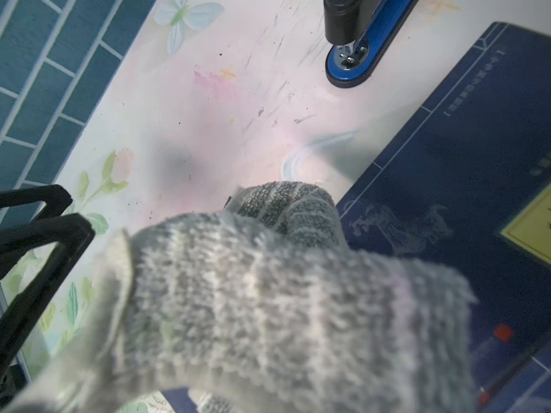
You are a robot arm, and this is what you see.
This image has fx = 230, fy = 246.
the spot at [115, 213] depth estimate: 11.9 inches
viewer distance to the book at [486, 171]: 5.9 inches
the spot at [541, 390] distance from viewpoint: 4.8 inches
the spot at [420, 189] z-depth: 6.5 inches
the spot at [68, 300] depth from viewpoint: 12.2 inches
